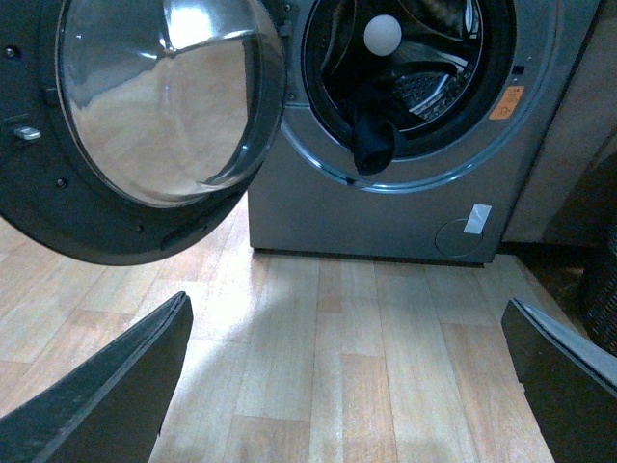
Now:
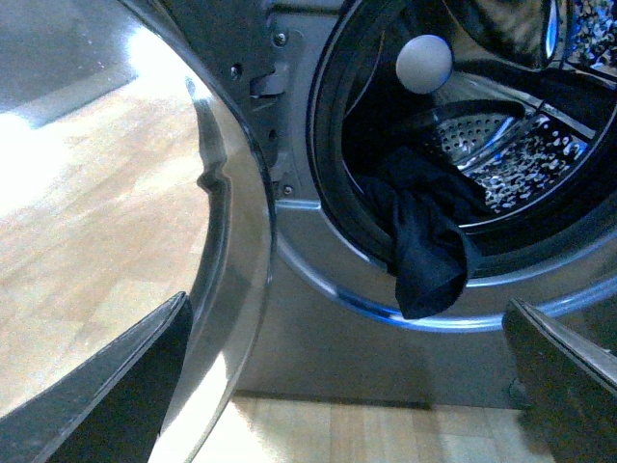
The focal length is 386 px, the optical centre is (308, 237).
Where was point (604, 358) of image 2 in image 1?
on the gripper
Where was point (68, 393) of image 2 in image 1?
on the gripper
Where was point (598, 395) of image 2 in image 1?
on the gripper
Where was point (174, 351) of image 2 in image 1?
on the gripper
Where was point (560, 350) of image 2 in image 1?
on the gripper
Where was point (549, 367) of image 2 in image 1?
on the gripper
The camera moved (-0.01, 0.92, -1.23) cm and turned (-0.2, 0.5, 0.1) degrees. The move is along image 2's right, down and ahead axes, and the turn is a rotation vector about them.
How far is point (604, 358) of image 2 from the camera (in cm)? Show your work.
Match in image 1: it moves with the camera, so can't triangulate
Depth by eye ~ 7.4 cm
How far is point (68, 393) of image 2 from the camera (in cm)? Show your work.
Match in image 1: it moves with the camera, so can't triangulate
Depth by eye ~ 6.4 cm
